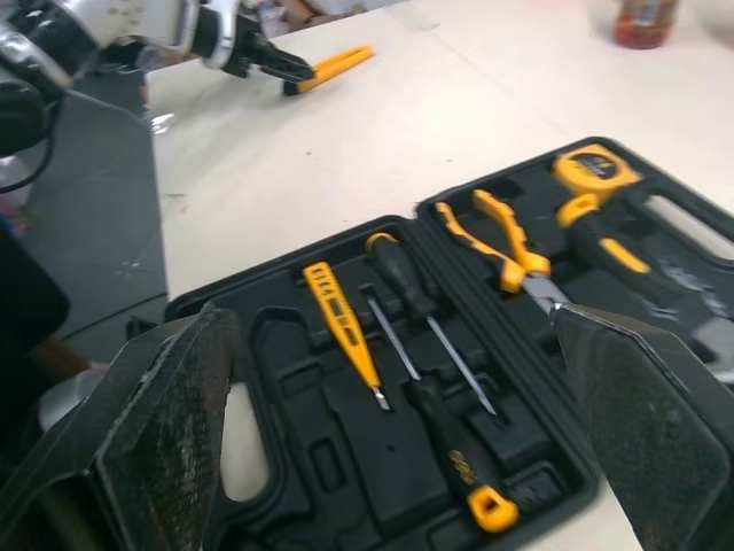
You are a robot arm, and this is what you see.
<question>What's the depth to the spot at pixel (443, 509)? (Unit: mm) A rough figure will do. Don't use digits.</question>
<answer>two hundred twenty-nine millimetres</answer>
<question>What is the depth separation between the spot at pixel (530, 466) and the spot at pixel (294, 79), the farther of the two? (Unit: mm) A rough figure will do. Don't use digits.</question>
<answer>two hundred eighty-eight millimetres</answer>
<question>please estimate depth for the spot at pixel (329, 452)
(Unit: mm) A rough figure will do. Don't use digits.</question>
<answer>two hundred fifty-three millimetres</answer>
